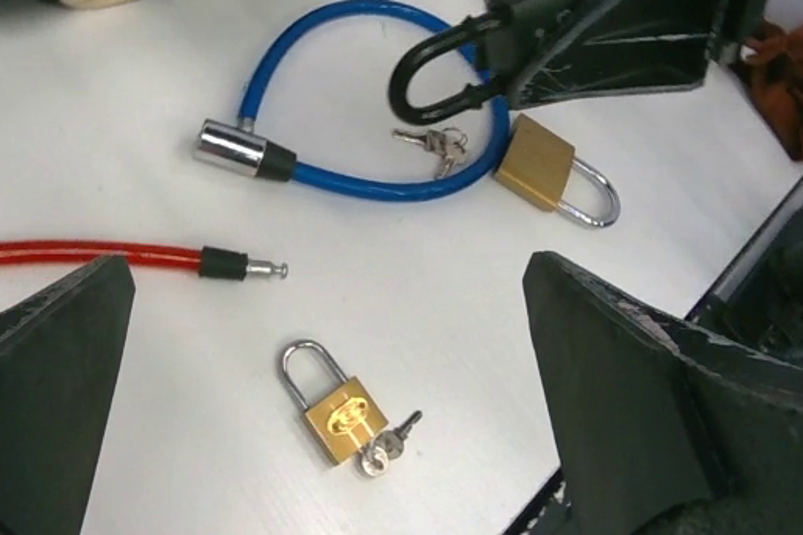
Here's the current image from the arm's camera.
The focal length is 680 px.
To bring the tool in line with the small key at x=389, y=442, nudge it right.
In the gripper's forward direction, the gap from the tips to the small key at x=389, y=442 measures 4 centimetres.
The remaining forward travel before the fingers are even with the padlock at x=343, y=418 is 5 centimetres.
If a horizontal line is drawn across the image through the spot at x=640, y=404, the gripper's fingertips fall above it.
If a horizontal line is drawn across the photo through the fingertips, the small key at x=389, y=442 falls below it.
